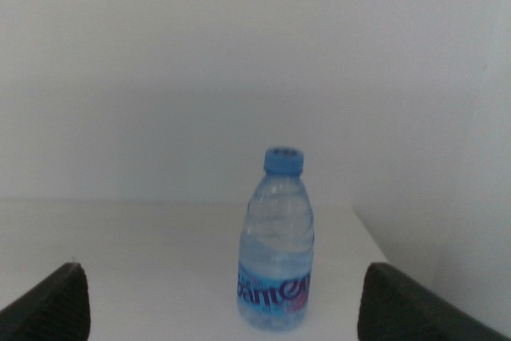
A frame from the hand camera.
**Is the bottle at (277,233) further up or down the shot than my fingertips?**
up

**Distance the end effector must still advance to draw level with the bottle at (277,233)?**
9.1 inches

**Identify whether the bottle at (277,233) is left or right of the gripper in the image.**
right

